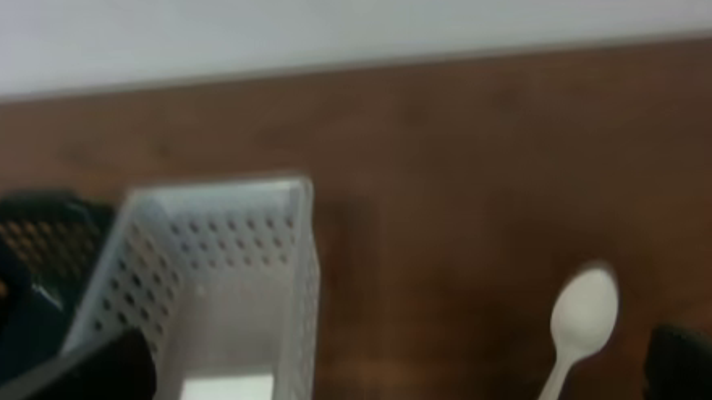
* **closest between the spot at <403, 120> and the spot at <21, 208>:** the spot at <21, 208>
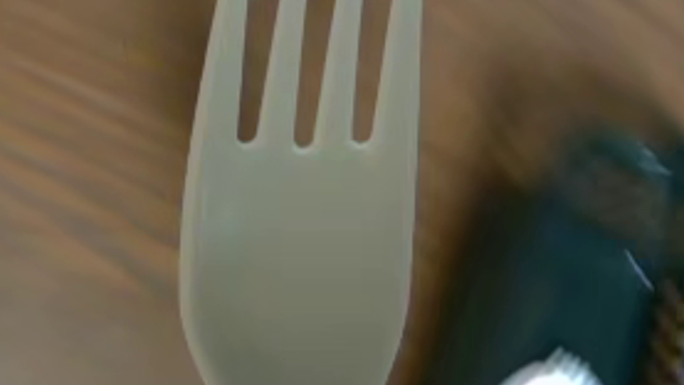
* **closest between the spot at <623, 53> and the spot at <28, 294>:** the spot at <28, 294>
